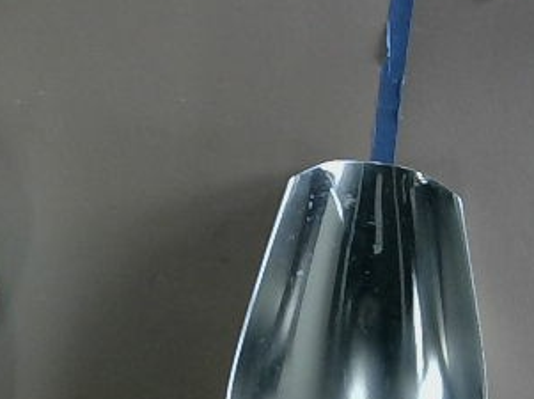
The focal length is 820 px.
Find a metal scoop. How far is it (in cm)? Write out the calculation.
Pixel: (357, 376)
Edge pixels: (227, 392), (485, 392)
Size in the image = 485 - 227 = 258 px
Physical size ~ 10.1 cm
Depth = focal length * physical size / size in the image = 820 * 10.1 / 258 = 32.1 cm
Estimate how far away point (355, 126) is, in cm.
35.5
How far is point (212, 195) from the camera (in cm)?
36.0
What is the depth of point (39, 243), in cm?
36.6
